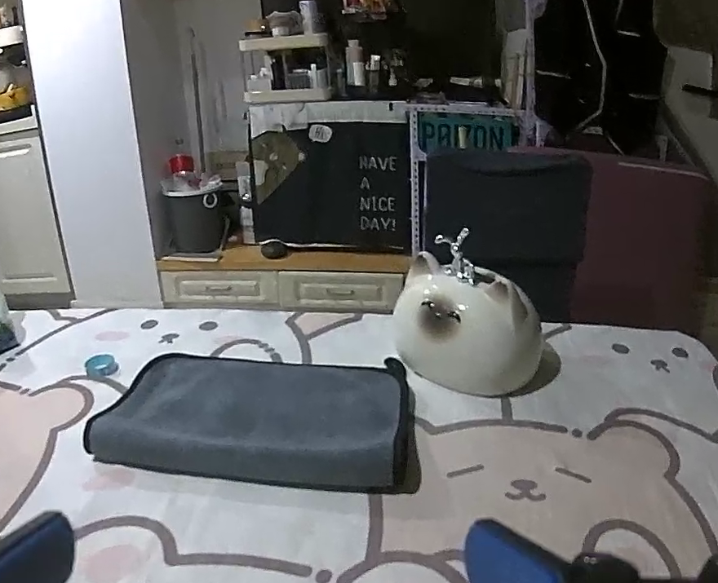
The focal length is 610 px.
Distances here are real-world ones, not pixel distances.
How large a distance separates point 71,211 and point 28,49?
73.5cm

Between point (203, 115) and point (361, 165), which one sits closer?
point (361, 165)

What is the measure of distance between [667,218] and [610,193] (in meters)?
0.237

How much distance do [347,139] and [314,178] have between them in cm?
20.5

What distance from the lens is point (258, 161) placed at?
2333 mm

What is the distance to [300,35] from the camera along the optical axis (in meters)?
2.130

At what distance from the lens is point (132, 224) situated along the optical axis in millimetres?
2369

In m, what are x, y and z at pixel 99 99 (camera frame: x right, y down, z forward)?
(-0.979, -0.785, 2.147)

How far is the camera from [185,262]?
8.018 ft

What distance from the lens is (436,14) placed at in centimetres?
234.1

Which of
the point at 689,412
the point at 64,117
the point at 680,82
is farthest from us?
the point at 64,117

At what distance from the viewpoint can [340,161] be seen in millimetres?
2292

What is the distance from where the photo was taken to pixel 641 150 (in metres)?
2.013

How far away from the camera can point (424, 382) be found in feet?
2.166

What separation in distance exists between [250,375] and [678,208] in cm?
178.2

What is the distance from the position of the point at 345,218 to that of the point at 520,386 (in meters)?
1.791

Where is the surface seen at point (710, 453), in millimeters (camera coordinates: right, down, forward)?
(368, 149, 533)

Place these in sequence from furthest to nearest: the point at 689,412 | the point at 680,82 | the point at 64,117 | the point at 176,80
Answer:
the point at 176,80 → the point at 64,117 → the point at 680,82 → the point at 689,412

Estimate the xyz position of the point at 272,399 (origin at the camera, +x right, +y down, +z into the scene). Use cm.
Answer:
(-8.9, 11.0, 61.2)

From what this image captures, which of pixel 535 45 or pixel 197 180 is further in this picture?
pixel 197 180

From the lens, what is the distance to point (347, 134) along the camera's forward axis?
2249 millimetres

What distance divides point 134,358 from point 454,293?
1.283 feet

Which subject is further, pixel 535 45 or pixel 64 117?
pixel 64 117
